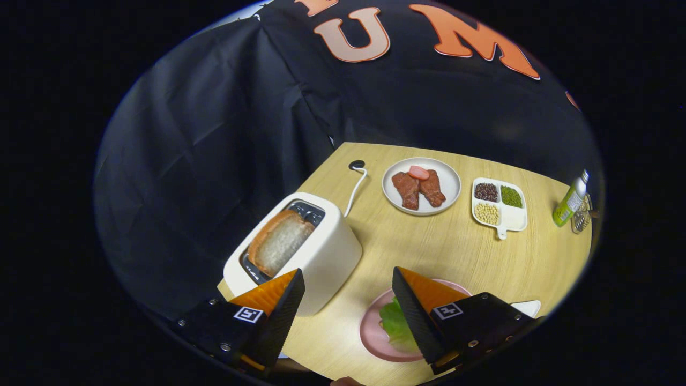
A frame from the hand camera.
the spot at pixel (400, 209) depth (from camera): 38.3 cm
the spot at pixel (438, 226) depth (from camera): 33.6 cm
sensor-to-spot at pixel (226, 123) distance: 53.7 cm
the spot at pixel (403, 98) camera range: 53.2 cm
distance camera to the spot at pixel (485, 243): 26.7 cm
